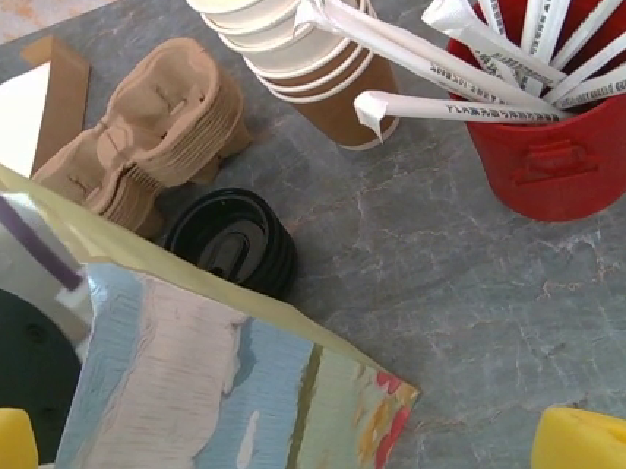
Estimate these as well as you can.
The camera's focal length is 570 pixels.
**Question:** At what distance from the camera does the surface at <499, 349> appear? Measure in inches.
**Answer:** From where the picture was taken, the surface at <499, 349> is about 13.9 inches away.

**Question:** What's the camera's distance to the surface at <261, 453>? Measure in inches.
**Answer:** The surface at <261, 453> is at a depth of 8.7 inches.

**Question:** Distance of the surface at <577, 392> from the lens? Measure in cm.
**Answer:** The distance from the camera to the surface at <577, 392> is 32.7 centimeters.

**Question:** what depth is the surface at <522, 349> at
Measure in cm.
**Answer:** The distance between the lens and the surface at <522, 349> is 34.7 centimeters.

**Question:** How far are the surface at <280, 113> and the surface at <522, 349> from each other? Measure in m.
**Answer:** Straight-line distance, the surface at <280, 113> to the surface at <522, 349>: 0.283 meters.

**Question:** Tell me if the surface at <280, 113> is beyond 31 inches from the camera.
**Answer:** no

